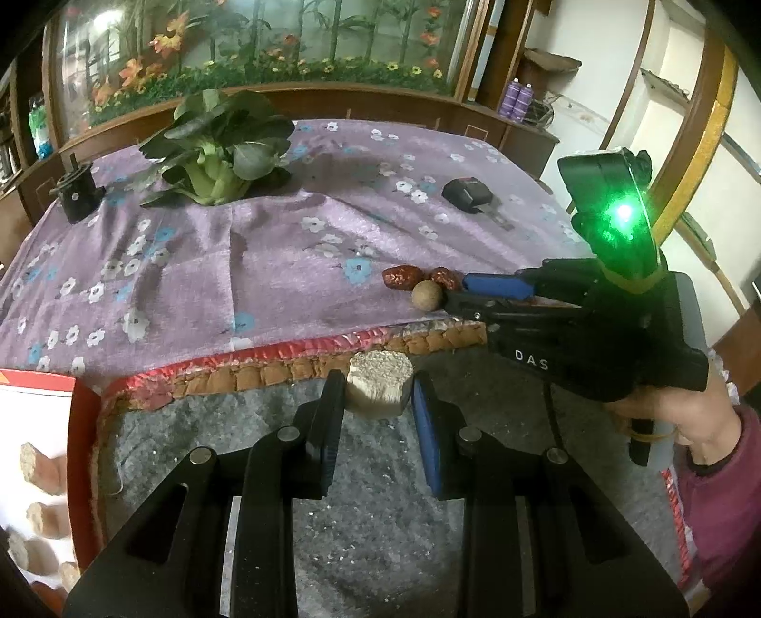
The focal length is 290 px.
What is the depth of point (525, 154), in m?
1.218
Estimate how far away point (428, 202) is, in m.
0.308
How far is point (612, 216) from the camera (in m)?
0.078
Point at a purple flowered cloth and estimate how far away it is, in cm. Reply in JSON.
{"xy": [128, 290], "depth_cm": 17.0}
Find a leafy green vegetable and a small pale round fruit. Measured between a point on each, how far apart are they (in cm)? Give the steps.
Leafy green vegetable: pixel (223, 142), depth ~ 20.6 cm
Small pale round fruit: pixel (426, 294), depth ~ 19.2 cm
Difference across the image ~ 22.2 cm
Depth difference = 20.6 - 19.2 = 1.4 cm
Total distance = sqrt(difference across the image**2 + depth difference**2) = sqrt(22.2**2 + 1.4**2) = 22.2 cm
